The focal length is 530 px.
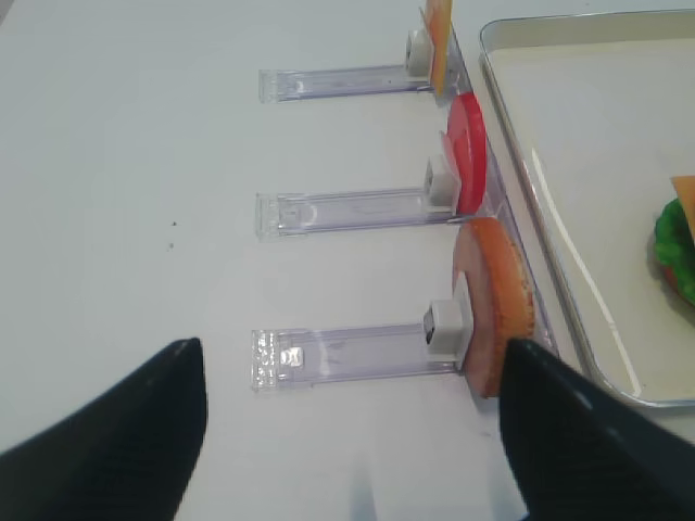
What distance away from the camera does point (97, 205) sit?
0.430m

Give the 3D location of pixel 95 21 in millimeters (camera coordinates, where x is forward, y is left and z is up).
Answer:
(582, 275, 233)

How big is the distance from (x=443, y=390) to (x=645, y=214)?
0.642ft

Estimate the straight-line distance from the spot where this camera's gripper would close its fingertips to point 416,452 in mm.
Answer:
209

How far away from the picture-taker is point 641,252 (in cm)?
36.3

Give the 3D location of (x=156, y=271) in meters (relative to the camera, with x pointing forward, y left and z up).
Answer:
(0.389, 0.140, -0.026)

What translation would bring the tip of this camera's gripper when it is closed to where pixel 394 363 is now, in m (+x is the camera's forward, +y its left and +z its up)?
(0.215, -0.028, -0.052)

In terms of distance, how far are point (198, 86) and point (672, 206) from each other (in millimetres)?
408

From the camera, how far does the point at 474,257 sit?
285 mm

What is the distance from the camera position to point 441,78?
462 mm

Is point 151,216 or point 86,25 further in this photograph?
point 86,25

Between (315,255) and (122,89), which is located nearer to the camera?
(315,255)

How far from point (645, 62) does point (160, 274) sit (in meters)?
0.453

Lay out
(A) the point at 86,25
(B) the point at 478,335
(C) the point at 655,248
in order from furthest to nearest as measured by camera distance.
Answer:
(A) the point at 86,25 → (C) the point at 655,248 → (B) the point at 478,335

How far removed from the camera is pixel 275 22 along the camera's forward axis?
1.865 ft

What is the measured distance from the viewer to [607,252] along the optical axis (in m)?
0.365

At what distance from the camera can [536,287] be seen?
35.4 centimetres

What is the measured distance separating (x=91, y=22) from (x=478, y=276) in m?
0.525

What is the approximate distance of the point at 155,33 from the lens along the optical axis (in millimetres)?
567

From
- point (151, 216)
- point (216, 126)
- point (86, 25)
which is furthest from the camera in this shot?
point (86, 25)

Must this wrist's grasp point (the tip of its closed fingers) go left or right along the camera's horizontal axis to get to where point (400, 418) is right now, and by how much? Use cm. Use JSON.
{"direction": "right", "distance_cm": 2.9}

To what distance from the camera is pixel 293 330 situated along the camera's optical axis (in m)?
0.355

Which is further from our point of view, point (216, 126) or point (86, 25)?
point (86, 25)

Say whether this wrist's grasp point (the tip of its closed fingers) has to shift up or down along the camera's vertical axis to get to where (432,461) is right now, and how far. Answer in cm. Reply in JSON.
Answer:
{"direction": "down", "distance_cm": 9.9}

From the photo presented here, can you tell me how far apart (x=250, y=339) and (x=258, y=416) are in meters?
0.052

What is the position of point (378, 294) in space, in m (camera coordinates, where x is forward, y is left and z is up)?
(0.366, -0.021, -0.041)

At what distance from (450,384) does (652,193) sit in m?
0.211
